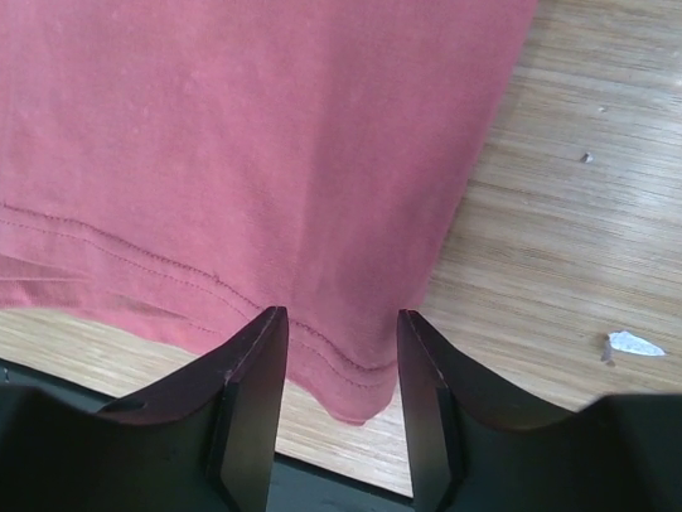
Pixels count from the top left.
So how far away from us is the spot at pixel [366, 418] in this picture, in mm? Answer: approximately 175 millimeters
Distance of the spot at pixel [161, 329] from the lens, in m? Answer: approximately 0.197 meters
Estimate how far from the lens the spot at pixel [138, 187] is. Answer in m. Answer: approximately 0.176 meters
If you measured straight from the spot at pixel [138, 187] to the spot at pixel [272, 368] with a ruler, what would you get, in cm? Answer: approximately 9.2 centimeters
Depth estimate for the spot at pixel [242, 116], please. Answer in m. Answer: approximately 0.157 meters
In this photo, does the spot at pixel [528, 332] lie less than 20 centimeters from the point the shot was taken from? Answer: yes
